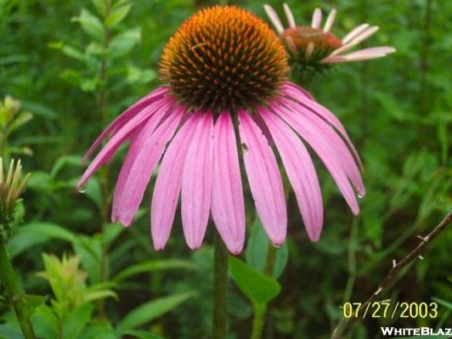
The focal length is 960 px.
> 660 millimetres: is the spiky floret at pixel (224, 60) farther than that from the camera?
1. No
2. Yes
1. No
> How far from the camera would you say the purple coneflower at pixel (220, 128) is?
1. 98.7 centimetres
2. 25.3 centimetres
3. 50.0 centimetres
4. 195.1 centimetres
2. 25.3 centimetres
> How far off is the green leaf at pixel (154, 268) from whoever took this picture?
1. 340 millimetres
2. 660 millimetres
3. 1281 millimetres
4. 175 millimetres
1. 340 millimetres
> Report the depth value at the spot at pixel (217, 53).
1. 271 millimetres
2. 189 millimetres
1. 271 millimetres
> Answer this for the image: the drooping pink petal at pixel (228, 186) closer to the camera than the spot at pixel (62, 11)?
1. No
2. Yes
2. Yes
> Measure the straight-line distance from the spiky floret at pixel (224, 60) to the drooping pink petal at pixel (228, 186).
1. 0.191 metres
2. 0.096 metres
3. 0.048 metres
3. 0.048 metres
